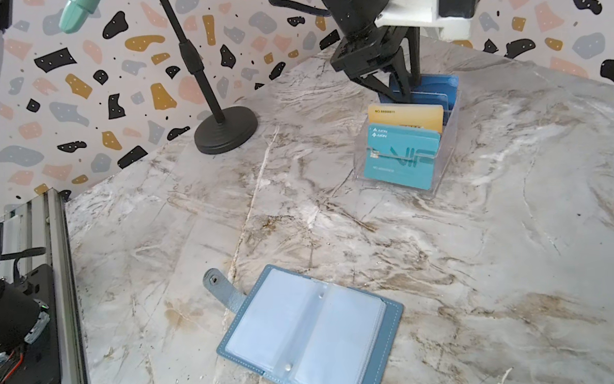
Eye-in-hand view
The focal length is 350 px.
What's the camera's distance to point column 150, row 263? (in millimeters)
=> Approx. 452 millimeters
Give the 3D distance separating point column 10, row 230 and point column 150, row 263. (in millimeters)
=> Approx. 332 millimeters
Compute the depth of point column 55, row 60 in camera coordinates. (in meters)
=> Approx. 0.596 meters
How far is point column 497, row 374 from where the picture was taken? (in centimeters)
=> Approx. 26.0 centimeters
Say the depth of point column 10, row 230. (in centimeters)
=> Approx. 59.6 centimeters
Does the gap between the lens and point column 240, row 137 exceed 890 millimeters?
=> No
